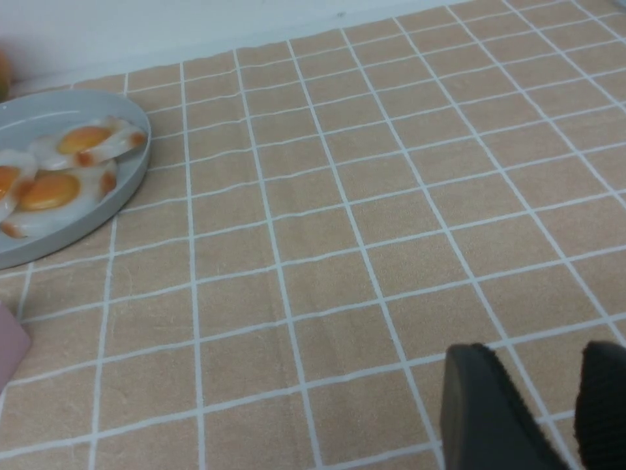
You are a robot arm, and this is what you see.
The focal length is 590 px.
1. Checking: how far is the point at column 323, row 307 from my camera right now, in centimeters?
Roughly 30.1cm.
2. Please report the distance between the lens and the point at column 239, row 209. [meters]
Roughly 0.366m.
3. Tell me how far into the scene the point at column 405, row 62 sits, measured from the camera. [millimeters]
Roughly 475mm.
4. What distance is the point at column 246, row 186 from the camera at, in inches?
Roughly 15.0in.
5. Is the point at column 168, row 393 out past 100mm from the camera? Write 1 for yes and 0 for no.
1
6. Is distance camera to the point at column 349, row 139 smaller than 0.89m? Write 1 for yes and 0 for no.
1
